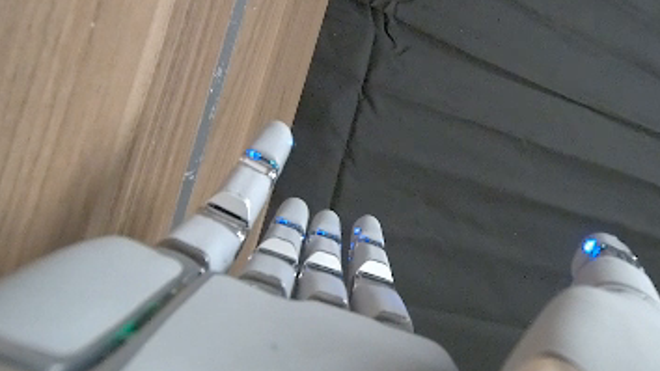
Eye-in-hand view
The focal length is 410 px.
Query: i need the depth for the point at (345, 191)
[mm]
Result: 633mm.
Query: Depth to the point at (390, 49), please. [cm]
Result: 63.1cm.
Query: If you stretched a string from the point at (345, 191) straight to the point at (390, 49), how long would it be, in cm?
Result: 21.2cm.
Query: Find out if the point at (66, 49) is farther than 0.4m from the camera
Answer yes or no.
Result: No.
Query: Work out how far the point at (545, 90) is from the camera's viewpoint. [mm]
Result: 643mm.
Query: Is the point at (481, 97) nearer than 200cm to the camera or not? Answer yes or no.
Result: Yes.
